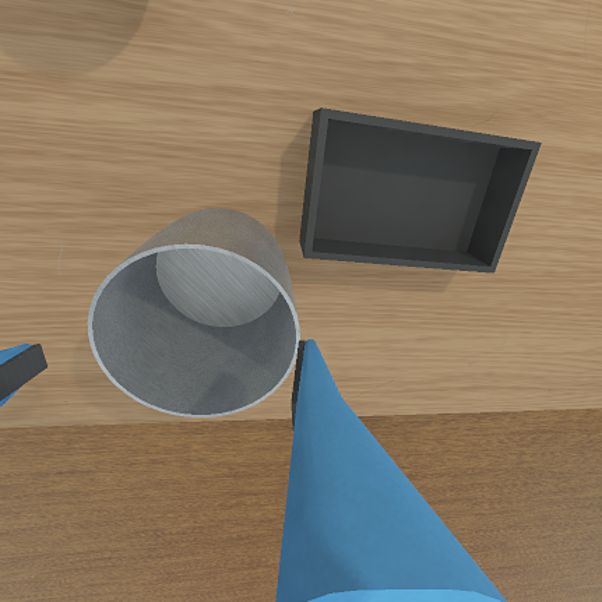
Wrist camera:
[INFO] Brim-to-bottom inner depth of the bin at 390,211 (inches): 1.0 inches
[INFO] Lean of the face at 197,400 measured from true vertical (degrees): 0°
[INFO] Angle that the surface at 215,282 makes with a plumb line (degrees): 90°
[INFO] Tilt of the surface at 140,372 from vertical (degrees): 0°
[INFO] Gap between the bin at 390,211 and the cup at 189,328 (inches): 0.4 inches
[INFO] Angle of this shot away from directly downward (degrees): 27°
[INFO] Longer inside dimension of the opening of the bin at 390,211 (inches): 4.0 inches
